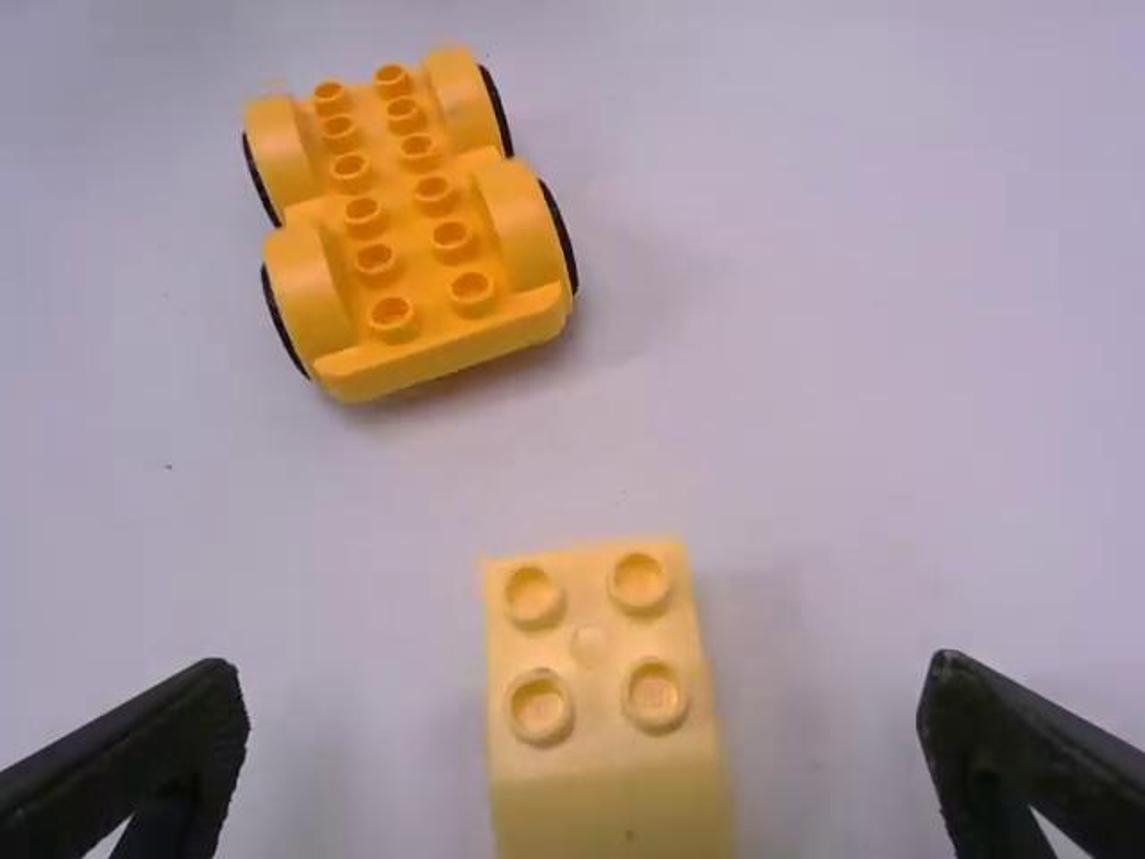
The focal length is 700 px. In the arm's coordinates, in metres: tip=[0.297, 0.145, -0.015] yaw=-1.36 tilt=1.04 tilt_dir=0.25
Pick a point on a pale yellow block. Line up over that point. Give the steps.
Pale yellow block: pixel (600, 646)
Going straight down, the gripper lands at: (579, 695)
Error right in the image ≈ 0.003 m
Error up in the image ≈ 0.006 m
Image right, in the arm's axes = (cos(yaw), sin(yaw)) = (cos(-1.36), sin(-1.36)) = (0.209, -0.978)
Image up, in the arm's axes = (-sin(yaw), cos(yaw)) = (0.978, 0.209)
Move = error right · image right + error up · image up = 0.003 · (0.209, -0.978) + 0.006 · (0.978, 0.209) = (0.006, -0.002) m
Goal = tip + move = (0.297, 0.145) + (0.006, -0.002) = (0.303, 0.143) m
Distance to move = √(0.006² + (-0.002)²) = 0.006 m
Lined up to begin with (within 0.02 m)? 0.006 < 0.02, so yes
